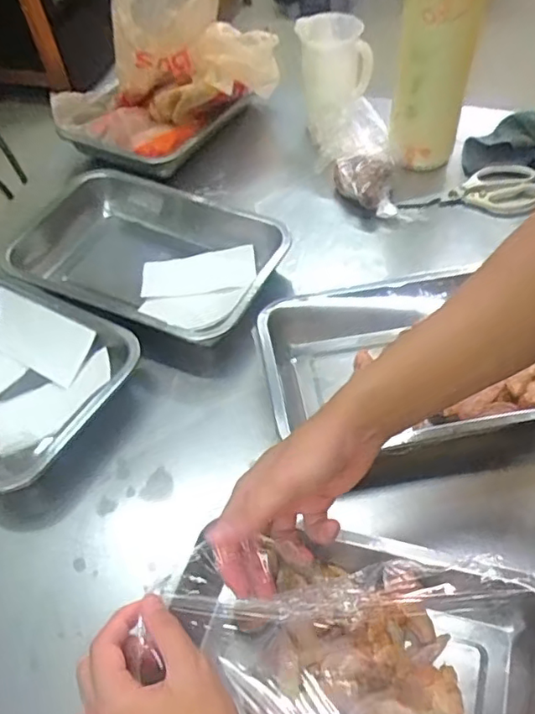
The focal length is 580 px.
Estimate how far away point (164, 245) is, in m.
0.696
